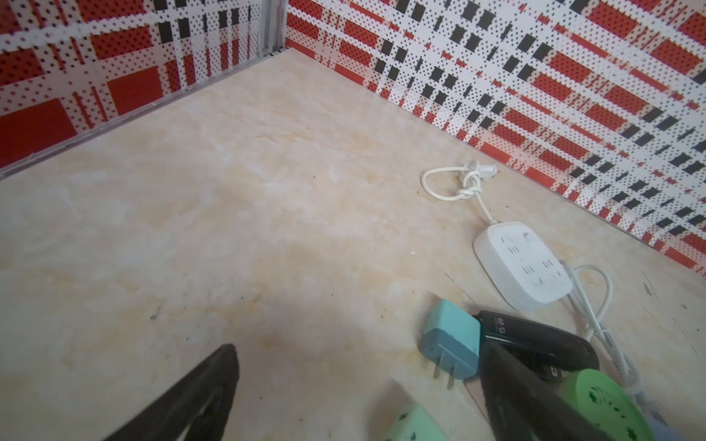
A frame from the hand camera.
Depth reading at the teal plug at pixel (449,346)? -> 198mm.
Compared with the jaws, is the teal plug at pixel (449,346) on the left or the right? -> Right.
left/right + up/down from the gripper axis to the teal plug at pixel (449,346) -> Right: 75mm and down: 87mm.
